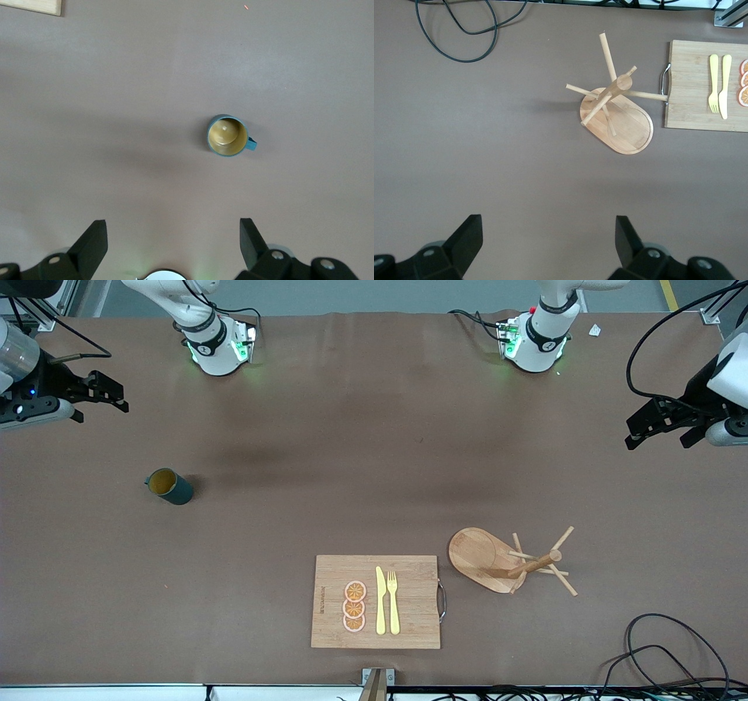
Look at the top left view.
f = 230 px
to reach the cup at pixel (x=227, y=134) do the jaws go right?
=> yes
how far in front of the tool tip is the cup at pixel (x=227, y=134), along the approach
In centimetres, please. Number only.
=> 37.7
